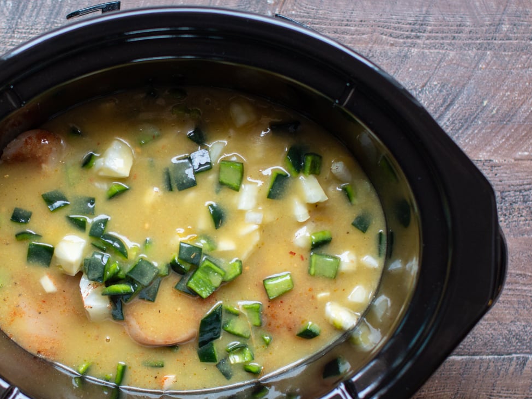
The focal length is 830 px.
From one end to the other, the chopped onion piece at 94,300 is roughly 0.030m.
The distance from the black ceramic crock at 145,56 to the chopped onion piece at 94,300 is 0.152m.
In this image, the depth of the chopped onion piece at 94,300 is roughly 0.509m.
